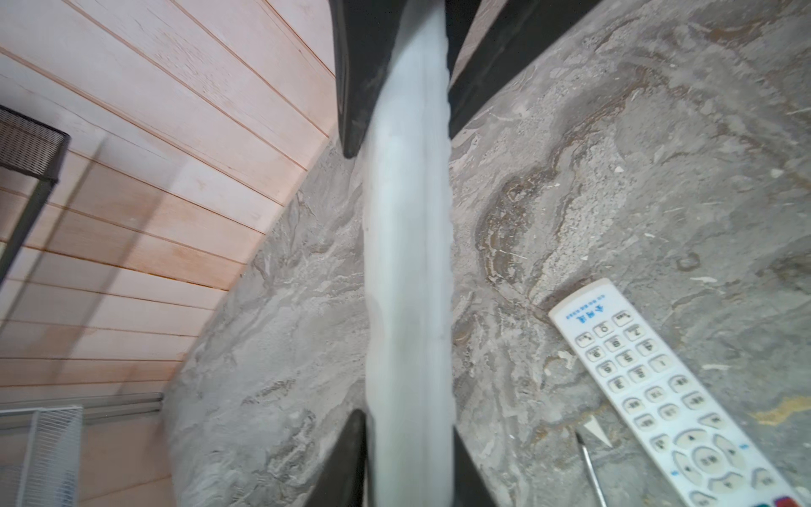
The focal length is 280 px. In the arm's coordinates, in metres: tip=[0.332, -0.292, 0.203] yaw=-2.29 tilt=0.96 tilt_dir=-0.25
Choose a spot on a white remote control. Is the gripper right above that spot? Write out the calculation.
White remote control: at (719, 470)
Going straight down, the gripper lands at: (511, 392)
Gap right in the picture ~ 0.112 m
Gap up in the picture ~ -0.036 m
Picture right, in the arm's axes = (cos(yaw), sin(yaw)) = (cos(-2.29), sin(-2.29)) = (-0.659, -0.752)
Picture up, in the arm's axes = (-sin(yaw), cos(yaw)) = (0.752, -0.659)
Move = gap right * picture right + gap up * picture up = 0.112 * (-0.659, -0.752) + (-0.036) * (0.752, -0.659) = (-0.101, -0.061) m
New position = tip + move = (0.332, -0.292) + (-0.101, -0.061) = (0.231, -0.353) m
Length of the move = sqrt((-0.101)**2 + (-0.061)**2) = 0.118 m
Lined up (within 0.02 m)? 0.118 >= 0.02, so no
